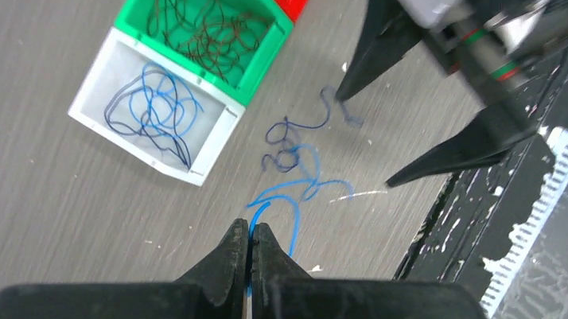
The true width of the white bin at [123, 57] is 119 mm.
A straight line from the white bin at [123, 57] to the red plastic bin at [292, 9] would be 219 mm long.
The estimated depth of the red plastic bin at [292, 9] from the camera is 424 mm.
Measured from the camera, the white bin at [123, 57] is 430 mm away.
